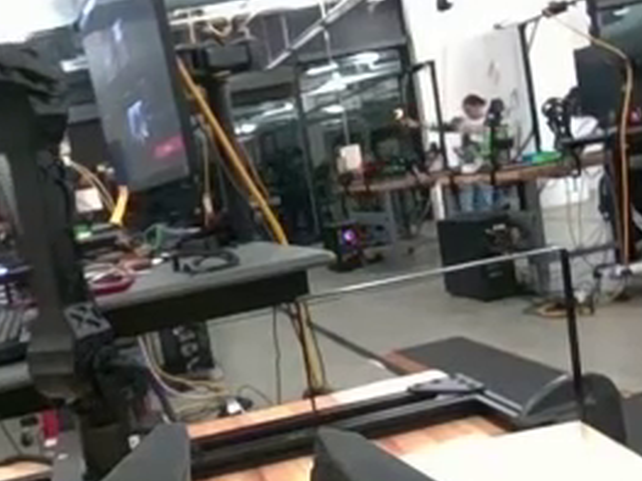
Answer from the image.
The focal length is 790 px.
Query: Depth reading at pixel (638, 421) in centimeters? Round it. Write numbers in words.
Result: Two hundred seventy-five centimetres
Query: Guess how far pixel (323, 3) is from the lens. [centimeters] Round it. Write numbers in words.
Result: Five hundred twenty-seven centimetres
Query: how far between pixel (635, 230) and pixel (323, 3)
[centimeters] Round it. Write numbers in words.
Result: Two hundred thirty-nine centimetres
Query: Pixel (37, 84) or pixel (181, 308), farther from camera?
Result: Pixel (181, 308)
